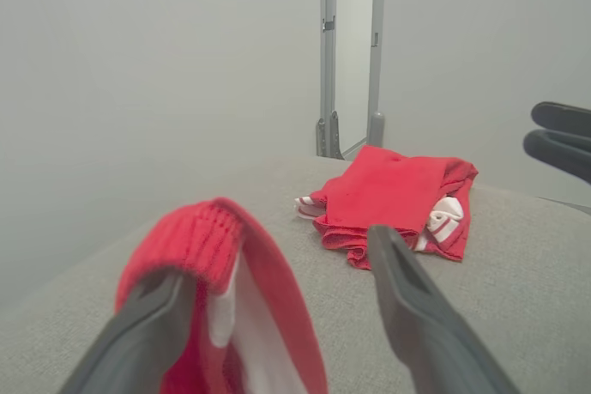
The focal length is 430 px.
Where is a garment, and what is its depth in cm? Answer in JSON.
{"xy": [404, 192], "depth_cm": 43.4}
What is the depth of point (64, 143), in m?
0.661
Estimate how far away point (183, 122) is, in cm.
84.8
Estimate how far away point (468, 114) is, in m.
1.094
